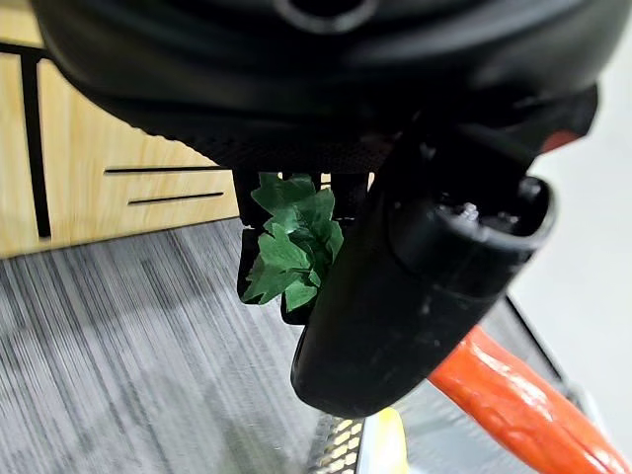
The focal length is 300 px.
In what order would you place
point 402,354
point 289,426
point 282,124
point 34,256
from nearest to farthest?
point 282,124, point 402,354, point 34,256, point 289,426

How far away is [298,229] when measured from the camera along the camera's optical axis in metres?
0.118

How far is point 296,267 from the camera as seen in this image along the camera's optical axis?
11.8cm

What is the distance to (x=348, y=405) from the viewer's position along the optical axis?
0.095 m

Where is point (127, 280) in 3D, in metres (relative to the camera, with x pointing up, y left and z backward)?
(-0.069, 0.437, -0.648)

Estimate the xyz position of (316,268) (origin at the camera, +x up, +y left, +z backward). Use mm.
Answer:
(-8, 6, -118)

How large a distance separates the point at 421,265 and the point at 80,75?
71 millimetres

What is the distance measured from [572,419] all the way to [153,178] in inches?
22.79

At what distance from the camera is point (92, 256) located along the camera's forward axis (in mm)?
630

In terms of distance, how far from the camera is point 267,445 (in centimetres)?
65.6

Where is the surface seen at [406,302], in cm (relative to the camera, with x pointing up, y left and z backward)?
(-1.2, -1.7, -6.9)

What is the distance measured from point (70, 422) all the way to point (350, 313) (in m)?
0.670

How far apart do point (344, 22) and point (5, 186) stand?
516 millimetres

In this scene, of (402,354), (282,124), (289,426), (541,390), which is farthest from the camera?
(289,426)

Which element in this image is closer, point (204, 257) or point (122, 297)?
point (122, 297)

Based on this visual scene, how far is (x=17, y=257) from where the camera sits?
55.8 cm

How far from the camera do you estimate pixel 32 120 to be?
315 millimetres

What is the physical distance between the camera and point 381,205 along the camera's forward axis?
0.063 meters

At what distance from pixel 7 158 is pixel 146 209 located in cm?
23.8

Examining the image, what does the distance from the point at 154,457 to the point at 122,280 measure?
1.143 ft

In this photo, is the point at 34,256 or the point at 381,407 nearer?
the point at 381,407

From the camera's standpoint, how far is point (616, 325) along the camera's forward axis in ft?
3.971

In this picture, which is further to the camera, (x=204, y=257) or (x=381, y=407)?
(x=204, y=257)
